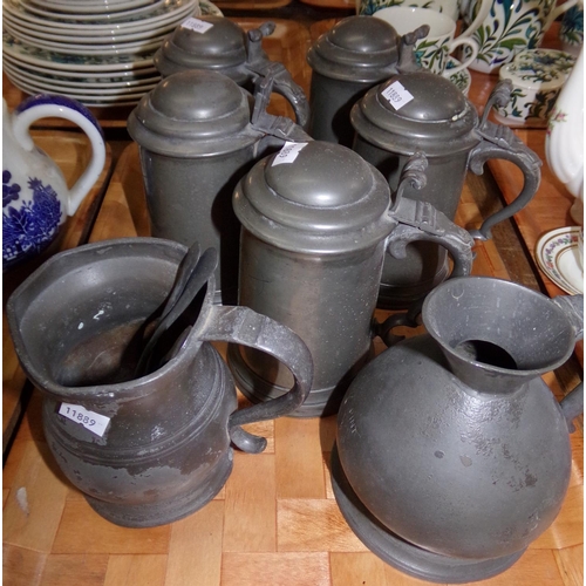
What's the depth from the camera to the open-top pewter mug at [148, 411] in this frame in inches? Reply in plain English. Approximately 19.4 inches.
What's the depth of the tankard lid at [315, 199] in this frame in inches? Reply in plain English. Approximately 20.8 inches.
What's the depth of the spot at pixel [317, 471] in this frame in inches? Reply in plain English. Approximately 23.4 inches.
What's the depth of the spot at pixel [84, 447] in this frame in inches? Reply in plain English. Approximately 19.8 inches.
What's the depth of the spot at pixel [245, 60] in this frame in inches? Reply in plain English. Approximately 27.0 inches.
